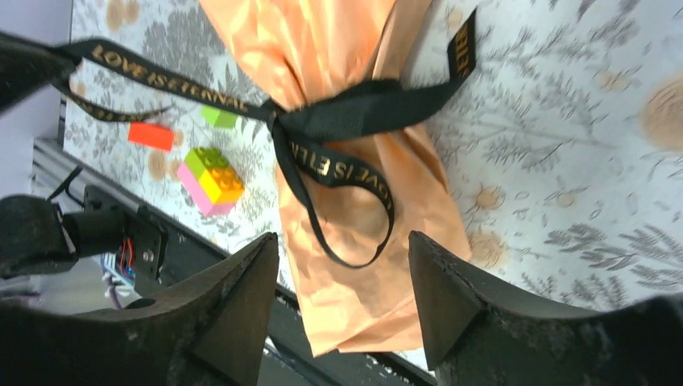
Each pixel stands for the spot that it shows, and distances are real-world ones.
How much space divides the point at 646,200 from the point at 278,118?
0.776 feet

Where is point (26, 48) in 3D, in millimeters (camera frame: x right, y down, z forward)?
(-212, -99, 231)

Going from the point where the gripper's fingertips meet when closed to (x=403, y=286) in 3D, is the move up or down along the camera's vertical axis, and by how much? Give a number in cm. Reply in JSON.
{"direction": "down", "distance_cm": 3.9}

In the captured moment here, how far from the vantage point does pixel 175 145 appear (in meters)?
0.423

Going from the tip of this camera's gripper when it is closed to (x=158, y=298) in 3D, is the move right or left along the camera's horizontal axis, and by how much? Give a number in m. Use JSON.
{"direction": "left", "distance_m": 0.043}

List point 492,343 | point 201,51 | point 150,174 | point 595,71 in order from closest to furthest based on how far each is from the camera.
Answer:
point 492,343, point 595,71, point 201,51, point 150,174

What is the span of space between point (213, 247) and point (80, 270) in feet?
1.106

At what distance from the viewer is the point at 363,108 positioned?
21.4 centimetres

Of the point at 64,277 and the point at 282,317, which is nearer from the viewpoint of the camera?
the point at 282,317

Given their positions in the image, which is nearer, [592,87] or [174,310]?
[174,310]

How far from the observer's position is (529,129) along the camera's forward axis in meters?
0.234

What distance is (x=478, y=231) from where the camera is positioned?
25.6 cm

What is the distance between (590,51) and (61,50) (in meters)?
0.357

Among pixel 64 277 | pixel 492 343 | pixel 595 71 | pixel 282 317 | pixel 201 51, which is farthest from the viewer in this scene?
pixel 64 277

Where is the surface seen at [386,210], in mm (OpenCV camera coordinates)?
(27, 9, 224)

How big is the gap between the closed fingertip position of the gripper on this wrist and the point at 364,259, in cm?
9.9

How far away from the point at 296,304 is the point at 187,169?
0.597ft

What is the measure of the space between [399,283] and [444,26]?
18.8 cm

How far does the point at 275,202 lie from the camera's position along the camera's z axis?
351 millimetres

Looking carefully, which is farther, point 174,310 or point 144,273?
point 144,273

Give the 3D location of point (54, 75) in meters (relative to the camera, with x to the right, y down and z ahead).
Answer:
(-0.209, -0.088, 0.248)

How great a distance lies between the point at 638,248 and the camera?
0.210 meters

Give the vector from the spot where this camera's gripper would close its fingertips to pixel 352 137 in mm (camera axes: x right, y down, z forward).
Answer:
(6, -55, 69)

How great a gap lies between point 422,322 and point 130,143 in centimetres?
48.8

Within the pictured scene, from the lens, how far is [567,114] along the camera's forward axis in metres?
0.223

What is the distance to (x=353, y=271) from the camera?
243 millimetres

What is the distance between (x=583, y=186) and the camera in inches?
8.72
